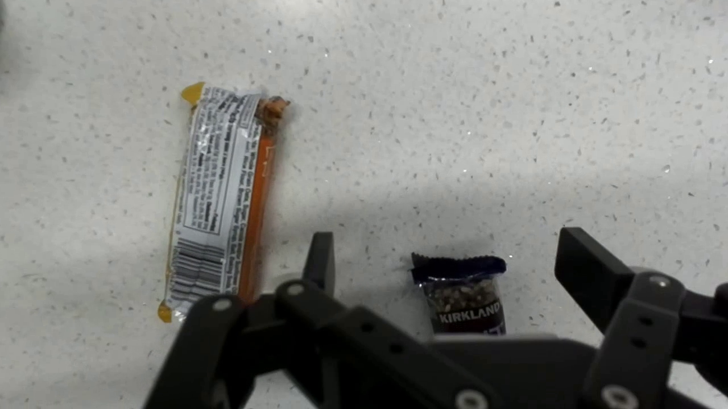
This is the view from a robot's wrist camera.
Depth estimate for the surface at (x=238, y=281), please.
19.7 centimeters.

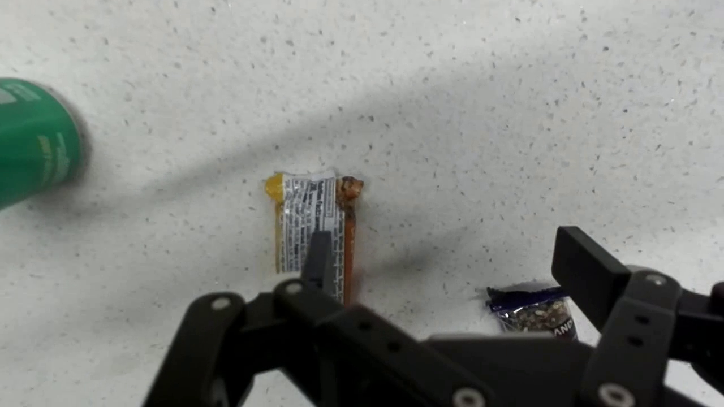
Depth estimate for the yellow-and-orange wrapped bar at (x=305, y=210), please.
20.0 centimeters.

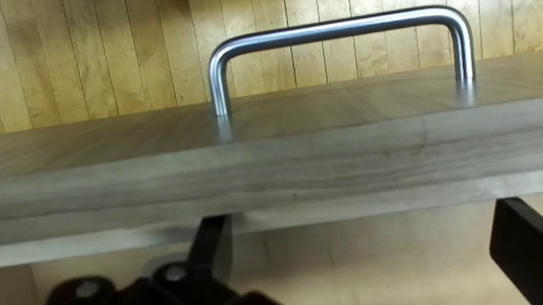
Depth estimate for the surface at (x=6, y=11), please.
91.6 centimeters.

